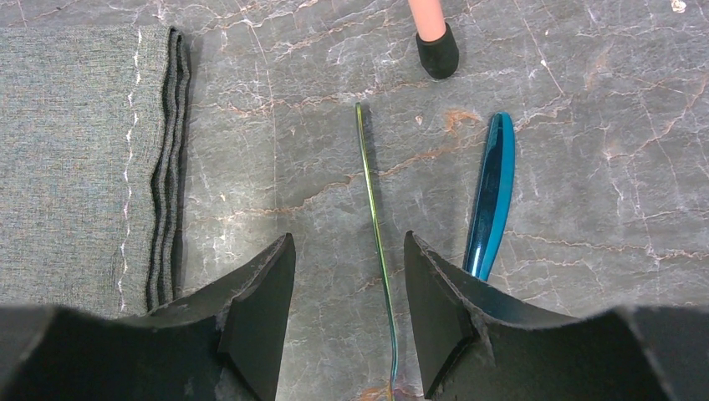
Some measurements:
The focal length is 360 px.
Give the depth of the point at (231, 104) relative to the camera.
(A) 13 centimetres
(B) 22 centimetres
B
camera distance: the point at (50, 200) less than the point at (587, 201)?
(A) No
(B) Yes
A
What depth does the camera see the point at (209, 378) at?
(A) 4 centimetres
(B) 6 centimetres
B
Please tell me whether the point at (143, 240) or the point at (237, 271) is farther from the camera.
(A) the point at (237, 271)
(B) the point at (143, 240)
B
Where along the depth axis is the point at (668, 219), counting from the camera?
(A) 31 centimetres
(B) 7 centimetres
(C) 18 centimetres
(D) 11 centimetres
C
